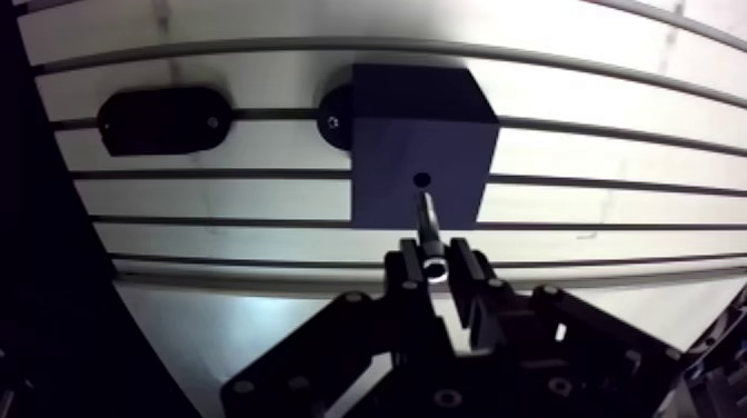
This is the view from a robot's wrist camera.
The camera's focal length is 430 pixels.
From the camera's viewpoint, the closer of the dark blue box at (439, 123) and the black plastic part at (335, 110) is the dark blue box.
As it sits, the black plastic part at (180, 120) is 2.3 centimetres tall.
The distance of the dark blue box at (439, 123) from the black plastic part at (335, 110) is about 8.5 centimetres.
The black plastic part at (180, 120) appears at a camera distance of 26.1 centimetres.
